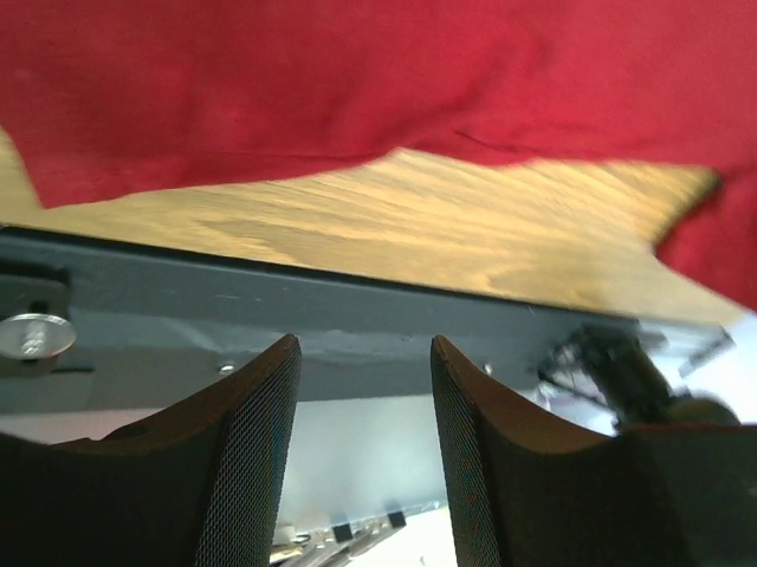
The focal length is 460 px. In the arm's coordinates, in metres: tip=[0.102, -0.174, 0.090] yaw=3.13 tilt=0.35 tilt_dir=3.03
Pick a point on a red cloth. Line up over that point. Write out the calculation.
Red cloth: at (130, 95)
Spot straight below the gripper: (299, 187)
Error right in the picture ≈ -0.047 m
Error up in the picture ≈ 0.054 m
Picture right, in the arm's axes = (cos(yaw), sin(yaw)) = (cos(3.13), sin(3.13)) = (-1.000, 0.012)
Picture up, in the arm's axes = (-sin(yaw), cos(yaw)) = (-0.012, -1.000)
Move = error right · picture right + error up · picture up = -0.047 · (-1.000, 0.012) + 0.054 · (-0.012, -1.000) = (0.046, -0.055) m
New position = tip + move = (0.102, -0.174) + (0.046, -0.055) = (0.148, -0.229) m
Length of the move = √(0.046² + (-0.055)²) = 0.072 m
Lined up before the move (within 0.02 m)? 0.072 ≥ 0.02, so no
